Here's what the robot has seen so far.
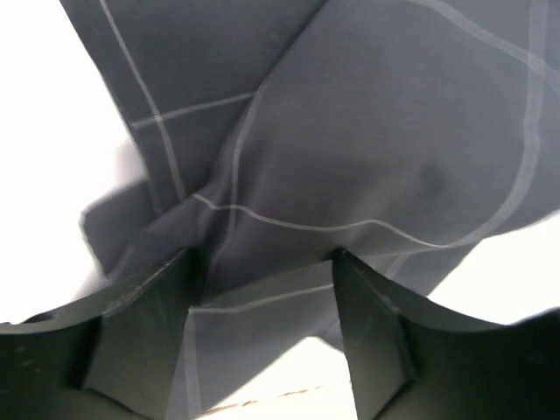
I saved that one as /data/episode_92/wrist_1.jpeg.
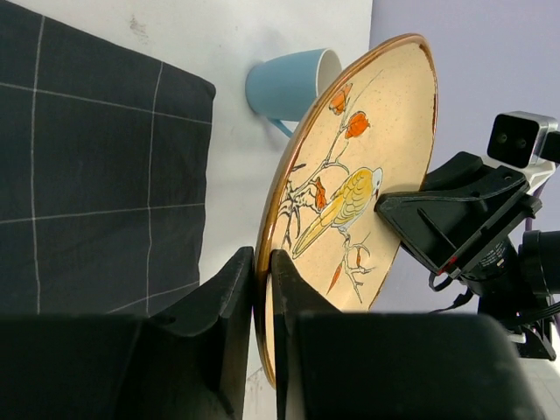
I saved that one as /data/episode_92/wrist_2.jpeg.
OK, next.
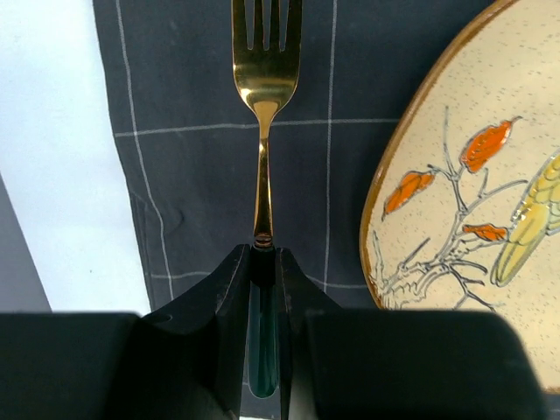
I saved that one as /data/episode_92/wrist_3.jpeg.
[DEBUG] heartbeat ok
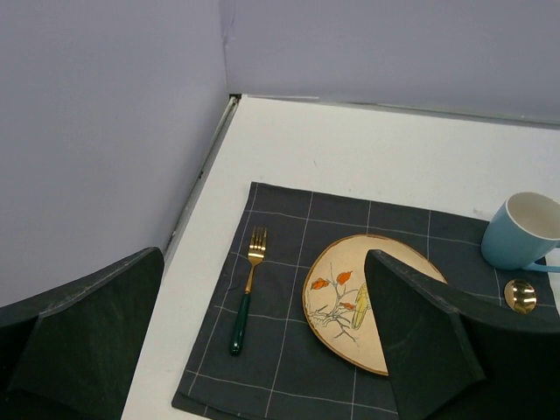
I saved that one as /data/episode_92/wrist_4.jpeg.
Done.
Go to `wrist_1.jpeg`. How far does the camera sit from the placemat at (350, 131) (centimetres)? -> Around 13.2 cm
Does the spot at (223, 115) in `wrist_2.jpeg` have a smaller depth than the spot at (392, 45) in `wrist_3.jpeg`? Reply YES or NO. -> NO
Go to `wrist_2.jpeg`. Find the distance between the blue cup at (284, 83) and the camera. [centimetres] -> Around 38.6 cm
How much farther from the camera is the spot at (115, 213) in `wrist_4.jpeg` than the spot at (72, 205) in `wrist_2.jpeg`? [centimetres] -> 17.5 cm
